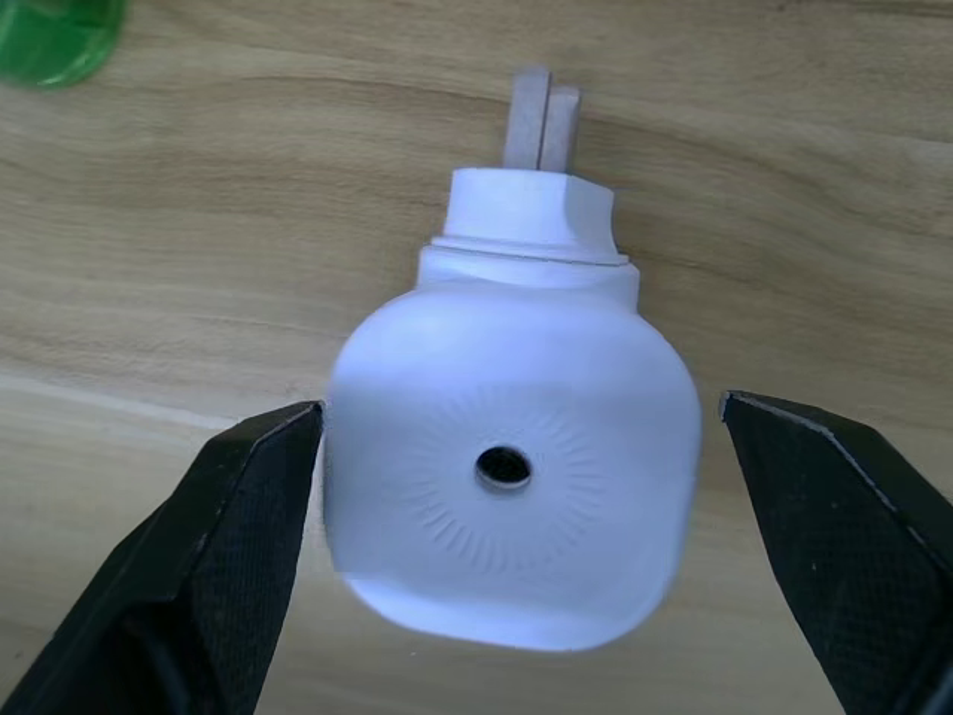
Q1. I'm curious how long the white mosquito repellent heater is.
A1. 9.5 cm

Q2. How far should the jaws open to grab the white mosquito repellent heater?
A2. 5.0 cm

Q3. what is distance of the white mosquito repellent heater to the camera
A3. 8.7 cm

